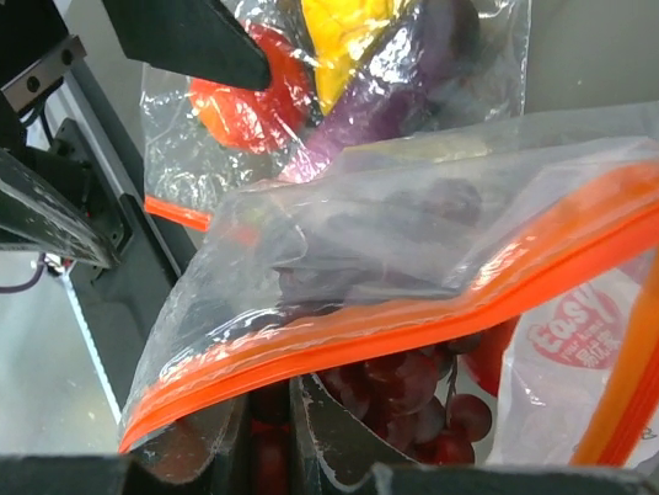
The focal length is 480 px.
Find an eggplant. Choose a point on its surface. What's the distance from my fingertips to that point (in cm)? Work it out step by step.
Where the fingertips would meet: pixel (271, 365), depth ≈ 14.9 cm
Eggplant: pixel (427, 48), depth ≈ 24.1 cm
Ahead = object depth - fingertip depth = 24.1 - 14.9 = 9.2 cm
Right of the fingertips ≈ 7.6 cm
Down from the fingertips ≈ -14.7 cm
Straight-line distance = sqrt(ahead^2 + right^2 + down^2) = sqrt(9.2^2 + 7.6^2 + (-14.7)^2) = 18.9 cm
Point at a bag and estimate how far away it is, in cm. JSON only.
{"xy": [217, 138], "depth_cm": 30.5}
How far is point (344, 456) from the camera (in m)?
0.07
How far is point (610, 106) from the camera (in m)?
0.22
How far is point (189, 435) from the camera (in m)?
0.09
